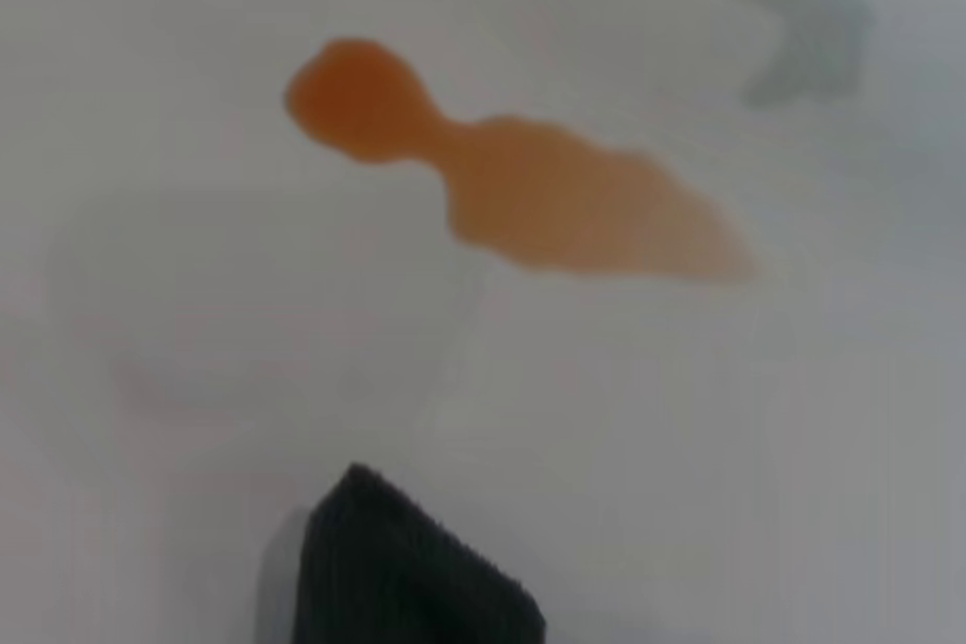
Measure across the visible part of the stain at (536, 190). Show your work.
Physical span: about 12.9 cm
Endpoints: (289, 86), (745, 279)
Span in the image = sqrt((745 - 289)^2 + (279 - 86)^2) = 495 px
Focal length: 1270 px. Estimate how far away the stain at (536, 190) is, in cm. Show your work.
Depth = focal length * physical span / span in the image = 1270 * 12.9 / 495 = 33.1 cm
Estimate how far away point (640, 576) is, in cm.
26.7
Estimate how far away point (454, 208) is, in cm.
32.7
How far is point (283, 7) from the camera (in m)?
0.367
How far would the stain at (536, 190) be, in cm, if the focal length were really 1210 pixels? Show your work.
Depth = focal length * physical span / span in the image = 1210 * 12.9 / 495 = 31.5 cm
